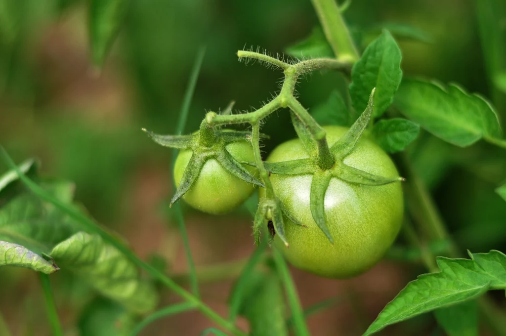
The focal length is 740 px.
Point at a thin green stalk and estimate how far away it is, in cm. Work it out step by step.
Location: (178, 131)
Endpoints: (192, 291), (202, 46)
Span in the image = √((202 − 192)² + (291 − 46)²) = 245 px
Real span ≈ 9.9 cm
Distance from the camera = focal length × real span / span in the image = 740 × 9.9 / 245 = 29.9 cm
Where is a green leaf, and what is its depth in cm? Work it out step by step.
Location: (447, 112)
Endpoints: (397, 92), (500, 131)
Span in the image = √((500 − 397)² + (131 − 92)²) = 110 px
Real span ≈ 4.1 cm
Distance from the camera = focal length × real span / span in the image = 740 × 4.1 / 110 = 27.6 cm
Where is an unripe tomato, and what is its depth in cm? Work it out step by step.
Location: (343, 212)
Endpoints: (336, 126), (340, 276)
Span in the image = √((340 − 336)² + (276 − 126)²) = 150 px
Real span ≈ 4.9 cm
Distance from the camera = focal length × real span / span in the image = 740 × 4.9 / 150 = 24.2 cm
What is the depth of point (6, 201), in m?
0.299
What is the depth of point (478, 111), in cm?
27.1
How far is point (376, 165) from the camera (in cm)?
24.5
